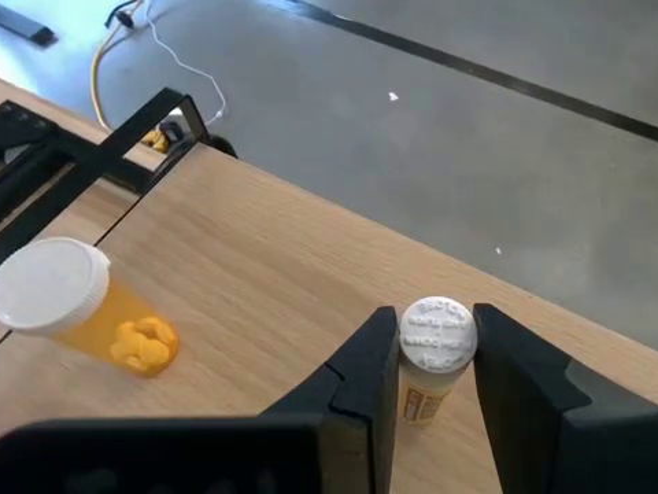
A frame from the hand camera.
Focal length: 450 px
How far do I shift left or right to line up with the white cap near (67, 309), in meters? Left: 0.094 m
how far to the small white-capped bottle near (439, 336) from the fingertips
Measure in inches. 0.6 in
